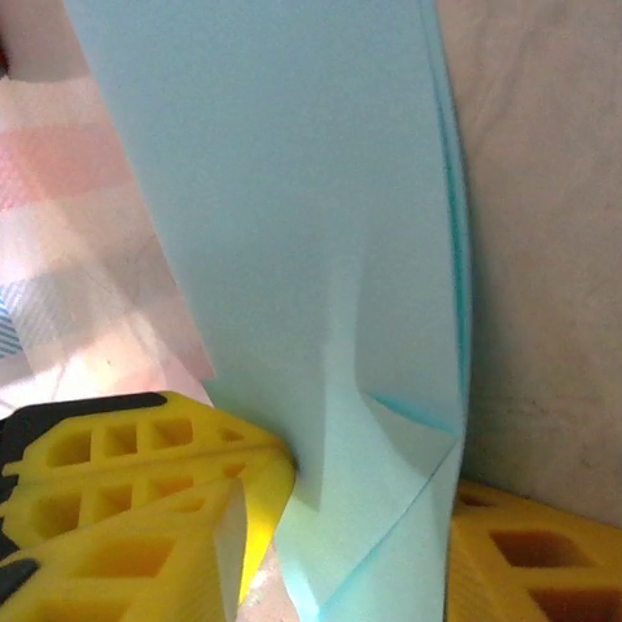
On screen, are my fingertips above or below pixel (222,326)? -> Below.
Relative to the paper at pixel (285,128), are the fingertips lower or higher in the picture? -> Lower.
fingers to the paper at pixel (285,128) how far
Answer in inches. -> Approximately 2.7 inches.
